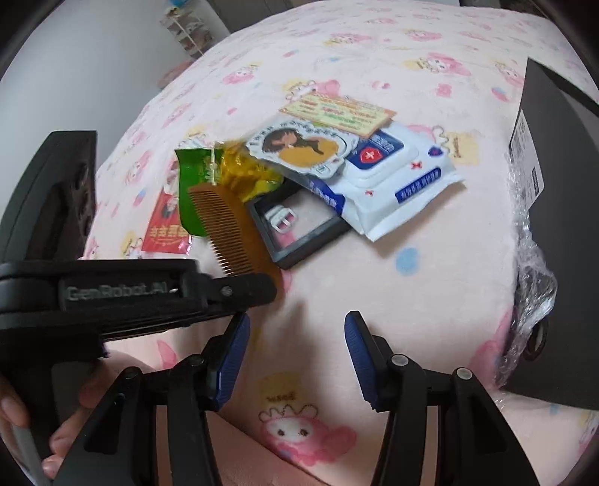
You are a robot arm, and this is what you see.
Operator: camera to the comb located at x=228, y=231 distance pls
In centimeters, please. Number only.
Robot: 15.5
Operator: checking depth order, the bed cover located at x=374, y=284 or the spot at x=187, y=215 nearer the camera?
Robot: bed cover located at x=374, y=284
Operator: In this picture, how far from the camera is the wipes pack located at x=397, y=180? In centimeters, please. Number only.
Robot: 13.7
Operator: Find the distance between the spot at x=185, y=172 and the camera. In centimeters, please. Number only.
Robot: 20.5
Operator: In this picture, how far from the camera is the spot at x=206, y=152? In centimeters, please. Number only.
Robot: 20.4
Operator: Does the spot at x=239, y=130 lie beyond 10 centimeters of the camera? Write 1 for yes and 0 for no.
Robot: 1
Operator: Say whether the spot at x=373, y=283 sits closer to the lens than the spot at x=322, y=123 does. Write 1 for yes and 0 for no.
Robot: 1
